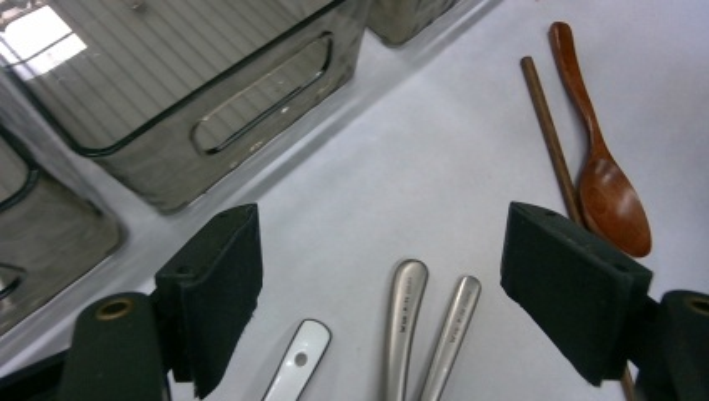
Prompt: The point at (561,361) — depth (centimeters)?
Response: Approximately 19.8 cm.

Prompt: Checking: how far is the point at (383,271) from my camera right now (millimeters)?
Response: Approximately 202 mm.

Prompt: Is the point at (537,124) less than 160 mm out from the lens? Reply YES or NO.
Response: NO.

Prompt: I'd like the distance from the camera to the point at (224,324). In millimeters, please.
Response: Approximately 77 mm.

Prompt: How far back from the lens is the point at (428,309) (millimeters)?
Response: Approximately 198 mm.

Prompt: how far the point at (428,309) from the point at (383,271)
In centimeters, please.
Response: Approximately 3.2 cm.

